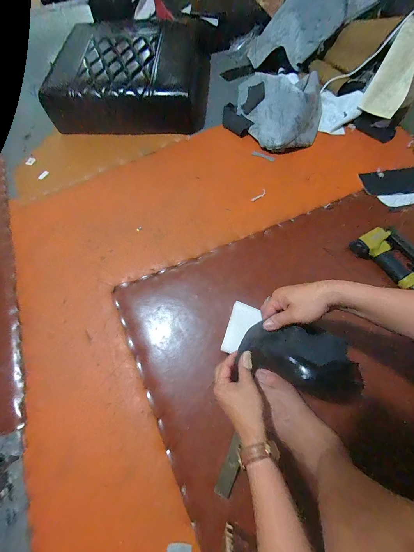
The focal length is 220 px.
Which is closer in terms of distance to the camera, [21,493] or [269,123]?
[21,493]

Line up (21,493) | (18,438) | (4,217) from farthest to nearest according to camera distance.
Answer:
(4,217)
(18,438)
(21,493)

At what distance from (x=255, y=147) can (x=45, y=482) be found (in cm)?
103.8

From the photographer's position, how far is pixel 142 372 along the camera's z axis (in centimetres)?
51.9

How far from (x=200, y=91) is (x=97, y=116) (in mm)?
404

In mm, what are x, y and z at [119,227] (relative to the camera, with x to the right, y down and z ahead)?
(-266, -146, 670)

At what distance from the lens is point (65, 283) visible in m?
0.60

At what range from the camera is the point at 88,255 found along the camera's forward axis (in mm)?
639

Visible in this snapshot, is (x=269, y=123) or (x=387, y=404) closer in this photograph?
(x=387, y=404)

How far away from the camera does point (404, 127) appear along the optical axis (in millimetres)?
806

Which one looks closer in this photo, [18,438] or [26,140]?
[18,438]

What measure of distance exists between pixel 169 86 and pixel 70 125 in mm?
414

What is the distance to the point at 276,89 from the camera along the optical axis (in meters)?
0.78

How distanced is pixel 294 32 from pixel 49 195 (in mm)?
1027

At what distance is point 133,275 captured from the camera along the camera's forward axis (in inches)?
24.62

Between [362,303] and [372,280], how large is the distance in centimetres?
32.9

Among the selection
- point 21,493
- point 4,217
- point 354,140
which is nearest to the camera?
point 21,493

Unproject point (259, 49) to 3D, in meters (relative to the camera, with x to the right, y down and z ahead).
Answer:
(0.215, -0.933, 0.912)

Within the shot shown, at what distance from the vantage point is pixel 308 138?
0.75 meters

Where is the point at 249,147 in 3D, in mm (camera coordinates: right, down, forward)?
(150, -450, 777)

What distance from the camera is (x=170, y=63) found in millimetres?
768

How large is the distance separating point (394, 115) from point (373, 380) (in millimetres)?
900

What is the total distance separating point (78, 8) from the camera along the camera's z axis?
3.968 feet
